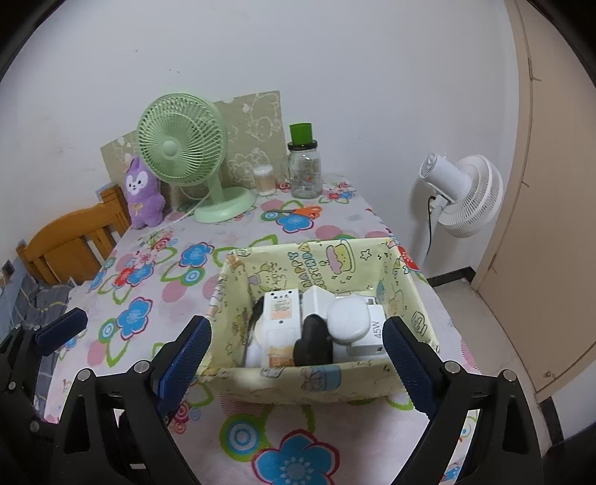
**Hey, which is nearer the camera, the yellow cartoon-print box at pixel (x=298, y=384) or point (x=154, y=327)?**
The yellow cartoon-print box at pixel (x=298, y=384).

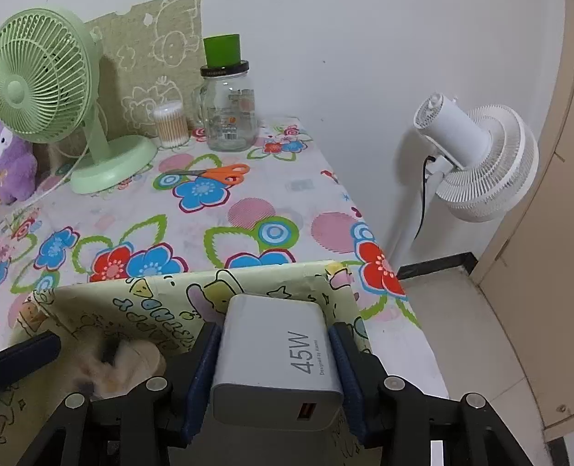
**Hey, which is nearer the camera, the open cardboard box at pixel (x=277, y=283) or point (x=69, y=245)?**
The open cardboard box at pixel (x=277, y=283).

